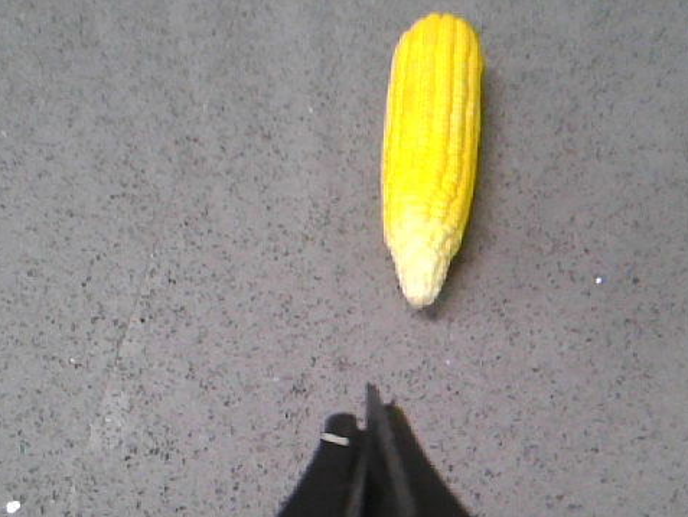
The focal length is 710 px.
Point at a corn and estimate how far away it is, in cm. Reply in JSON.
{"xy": [433, 100], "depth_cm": 35.5}
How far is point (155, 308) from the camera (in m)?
0.335
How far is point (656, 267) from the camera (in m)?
0.345
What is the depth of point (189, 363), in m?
0.317
